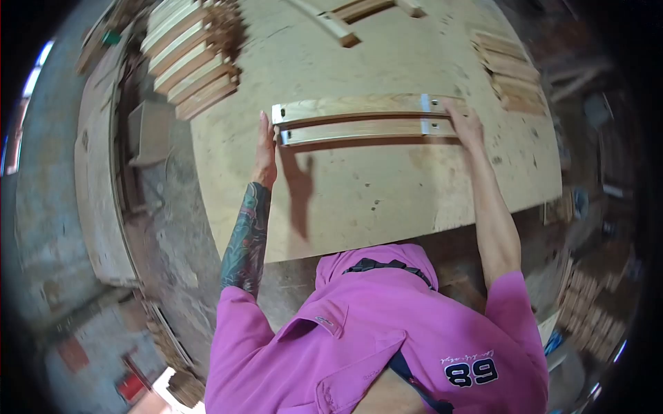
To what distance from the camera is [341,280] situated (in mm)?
409

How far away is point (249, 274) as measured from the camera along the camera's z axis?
1.140 feet

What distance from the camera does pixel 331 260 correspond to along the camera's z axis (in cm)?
55.5

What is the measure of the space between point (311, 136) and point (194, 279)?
2.057 m

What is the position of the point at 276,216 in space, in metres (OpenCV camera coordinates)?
(-0.127, -0.005, 0.549)

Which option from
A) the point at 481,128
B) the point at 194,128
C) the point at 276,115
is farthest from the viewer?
the point at 194,128

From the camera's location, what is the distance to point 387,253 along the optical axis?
51.3 cm

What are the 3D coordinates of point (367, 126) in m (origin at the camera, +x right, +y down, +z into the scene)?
(0.096, -0.207, 0.441)

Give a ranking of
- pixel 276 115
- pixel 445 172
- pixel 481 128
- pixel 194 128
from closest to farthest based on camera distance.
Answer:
pixel 481 128 → pixel 276 115 → pixel 445 172 → pixel 194 128

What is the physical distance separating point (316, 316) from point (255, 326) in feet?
0.308

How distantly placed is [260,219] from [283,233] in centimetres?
18.1

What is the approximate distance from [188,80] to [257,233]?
1.669 ft

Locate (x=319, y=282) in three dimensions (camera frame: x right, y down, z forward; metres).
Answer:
(-0.016, 0.164, 0.525)

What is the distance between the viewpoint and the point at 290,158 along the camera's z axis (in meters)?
0.514

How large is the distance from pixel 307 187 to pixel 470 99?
0.525 m

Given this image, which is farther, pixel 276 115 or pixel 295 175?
pixel 295 175

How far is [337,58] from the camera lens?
44.7cm

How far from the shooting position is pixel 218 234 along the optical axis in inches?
23.28

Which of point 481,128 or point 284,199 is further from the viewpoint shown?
point 284,199

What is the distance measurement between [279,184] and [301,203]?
7.5 cm

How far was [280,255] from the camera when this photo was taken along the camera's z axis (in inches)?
22.33

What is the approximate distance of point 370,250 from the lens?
1.730 ft
